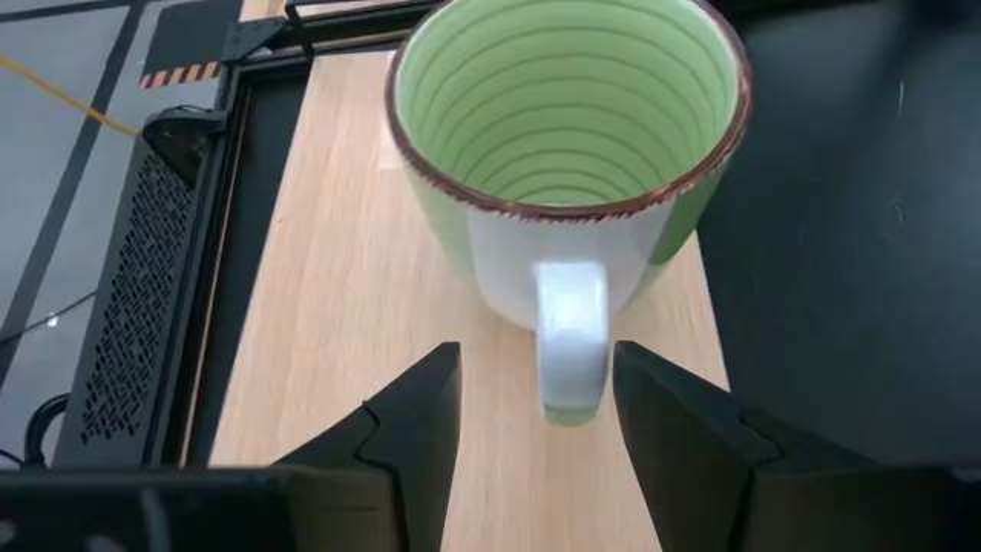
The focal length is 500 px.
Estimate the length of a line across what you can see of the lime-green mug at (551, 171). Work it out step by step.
Actual size: about 8.2 cm
Edges: (388, 83), (682, 241)
Size in the image = sqrt((682 - 388)^2 + (241 - 83)^2) = 334 px
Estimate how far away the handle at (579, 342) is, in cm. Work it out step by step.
Actual size: about 1.4 cm
Edges: (538, 342), (607, 342)
Size in the image = 607 - 538 = 69 px
Distance = focal length * actual size / size in the image = 500 * 1.4 / 69 = 10.1 cm
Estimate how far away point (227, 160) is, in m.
0.449
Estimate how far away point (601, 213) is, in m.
0.099
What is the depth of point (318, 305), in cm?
21.3
